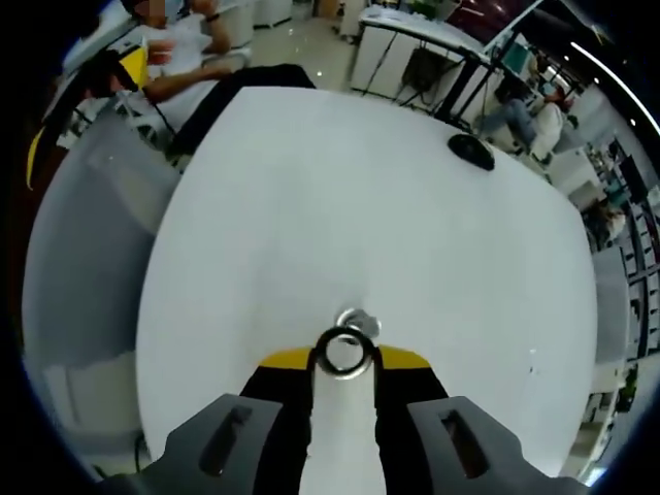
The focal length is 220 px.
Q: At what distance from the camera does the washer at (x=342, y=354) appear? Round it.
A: About 8 in.
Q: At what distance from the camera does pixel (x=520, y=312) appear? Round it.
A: About 10 in.
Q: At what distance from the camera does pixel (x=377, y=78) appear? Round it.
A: About 58 in.
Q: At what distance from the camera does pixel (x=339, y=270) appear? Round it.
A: About 9 in.
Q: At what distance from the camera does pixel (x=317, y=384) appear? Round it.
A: About 7 in.
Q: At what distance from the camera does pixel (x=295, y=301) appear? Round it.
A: About 8 in.
